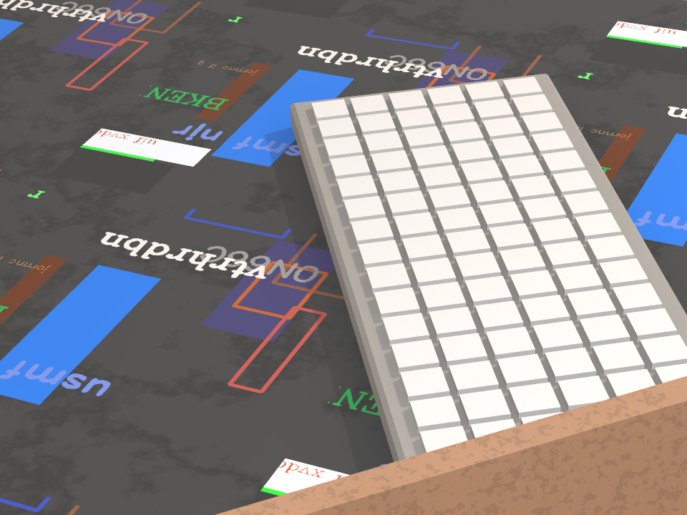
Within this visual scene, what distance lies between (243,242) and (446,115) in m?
0.12

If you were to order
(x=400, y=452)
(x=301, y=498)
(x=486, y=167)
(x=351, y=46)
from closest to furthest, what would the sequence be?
(x=301, y=498), (x=400, y=452), (x=486, y=167), (x=351, y=46)

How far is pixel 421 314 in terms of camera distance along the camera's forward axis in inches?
29.74

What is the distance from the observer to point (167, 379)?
75.5 cm

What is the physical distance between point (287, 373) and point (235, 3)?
0.36m

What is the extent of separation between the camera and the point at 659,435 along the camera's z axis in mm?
450

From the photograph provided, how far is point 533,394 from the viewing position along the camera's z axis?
27.83 inches

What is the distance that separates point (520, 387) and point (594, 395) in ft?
0.09

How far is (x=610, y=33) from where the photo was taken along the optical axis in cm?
100.2

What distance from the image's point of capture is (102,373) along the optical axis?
29.92 inches

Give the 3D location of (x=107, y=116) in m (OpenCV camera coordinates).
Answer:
(-0.119, -0.071, 0.947)

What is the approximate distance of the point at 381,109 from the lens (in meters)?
0.90

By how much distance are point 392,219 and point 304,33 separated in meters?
0.23

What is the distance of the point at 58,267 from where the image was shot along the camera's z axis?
829 millimetres

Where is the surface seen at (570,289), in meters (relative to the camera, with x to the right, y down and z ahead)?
(0.092, 0.013, 0.766)

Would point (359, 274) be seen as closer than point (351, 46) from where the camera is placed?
Yes

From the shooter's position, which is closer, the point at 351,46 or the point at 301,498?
the point at 301,498

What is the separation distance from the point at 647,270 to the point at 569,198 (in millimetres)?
62

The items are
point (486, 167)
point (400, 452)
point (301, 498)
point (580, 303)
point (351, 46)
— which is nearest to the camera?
point (301, 498)

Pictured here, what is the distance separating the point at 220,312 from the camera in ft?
2.60

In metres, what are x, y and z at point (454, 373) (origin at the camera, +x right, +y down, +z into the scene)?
(0.043, 0.044, 0.720)

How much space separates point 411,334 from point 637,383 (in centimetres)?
9.2
